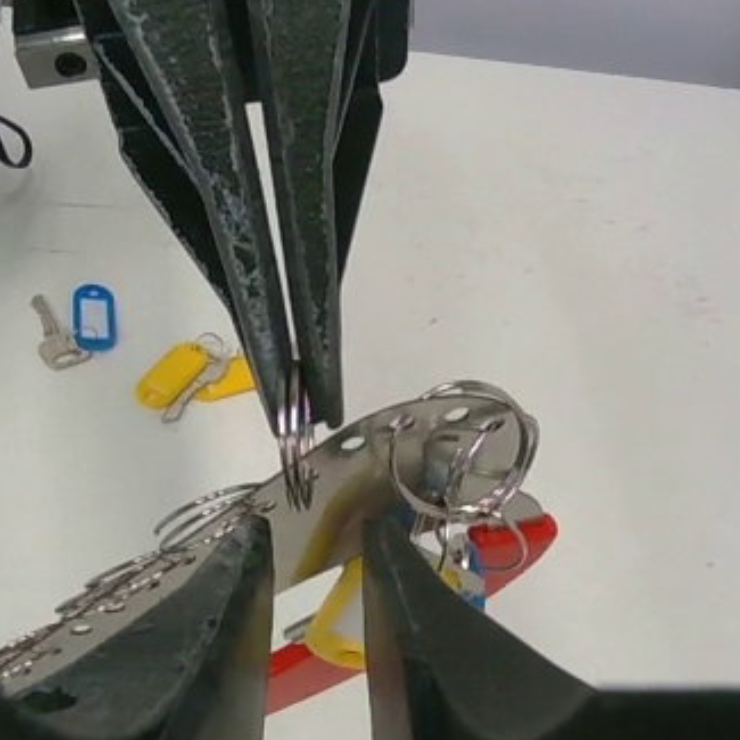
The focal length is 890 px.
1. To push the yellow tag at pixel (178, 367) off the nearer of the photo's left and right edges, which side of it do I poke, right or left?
right
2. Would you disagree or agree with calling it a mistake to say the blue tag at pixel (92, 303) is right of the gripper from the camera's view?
agree
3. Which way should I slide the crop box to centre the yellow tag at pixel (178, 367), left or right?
left
